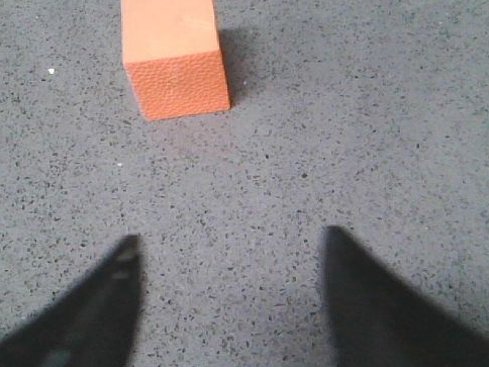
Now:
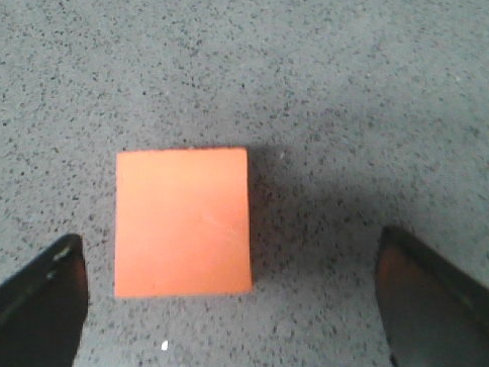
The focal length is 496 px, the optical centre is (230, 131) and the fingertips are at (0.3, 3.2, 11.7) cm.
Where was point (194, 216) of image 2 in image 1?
[176, 18]
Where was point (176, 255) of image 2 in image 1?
[164, 37]
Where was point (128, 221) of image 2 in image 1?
[131, 24]
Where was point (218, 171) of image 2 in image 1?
out of view
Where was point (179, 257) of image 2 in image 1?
[166, 38]
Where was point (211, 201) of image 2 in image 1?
[188, 10]
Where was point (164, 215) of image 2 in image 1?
[155, 20]
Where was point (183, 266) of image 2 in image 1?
[169, 42]
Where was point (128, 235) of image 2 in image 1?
[131, 31]
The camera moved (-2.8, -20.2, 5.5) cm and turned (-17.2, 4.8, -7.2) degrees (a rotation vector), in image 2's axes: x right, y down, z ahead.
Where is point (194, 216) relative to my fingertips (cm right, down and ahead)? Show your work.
Match in image 1: (176, 18)
Lens distortion: small
With the camera's turn undone = (176, 18) rotated by (17.2, -4.8, 7.2) degrees = (151, -168)
Parallax in y = -168 - 216 = -384 px
Pixels from centre = -168 - 131 = -299 px
Depth = (focal length * move down - pixels from centre * move ahead) / parallax = (496 * (-20.2) - (-299) * 5.5) / (-384) = (-10019.2 - (-1644.5)) / (-384) = -8374.7 / (-384) = 21.8 cm
Right of the camera = (x - centre x) * depth / focal length = (194 - 230) * 21.8 / 496 = -1.6 cm
Down from the camera = (y - centre y) * depth / focal length = (216 - 131) * 21.8 / 496 = 3.7 cm
Offset = (right, down, depth) - fingertips = (-1.6, 3.7, 21.8) - (0.3, 3.2, 11.7) = (-1.9, 0.5, 10.1) cm
If I closed now, would that point be between the fingertips? no
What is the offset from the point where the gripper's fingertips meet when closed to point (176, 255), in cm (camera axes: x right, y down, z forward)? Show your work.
Match in image 1: (164, 37)
Lens distortion: small
With the camera's turn undone = (164, 37) rotated by (17.2, -4.8, 7.2) degrees = (135, -146)
Parallax in y = -146 - 255 = -401 px
Pixels from centre = -146 - 131 = -277 px
Depth = (focal length * move down - pixels from centre * move ahead) / parallax = (496 * (-20.2) - (-277) * 5.5) / (-401) = (-10019.2 - (-1523.5)) / (-401) = -8495.7 / (-401) = 21.2 cm
Right of the camera = (x - centre x) * depth / focal length = (176 - 230) * 21.2 / 496 = -2.3 cm
Down from the camera = (y - centre y) * depth / focal length = (255 - 131) * 21.2 / 496 = 5.3 cm
Offset = (right, down, depth) - fingertips = (-2.3, 5.3, 21.2) - (0.3, 3.2, 11.7) = (-2.6, 2.1, 9.5) cm
If I closed now, would that point be between the fingertips? no
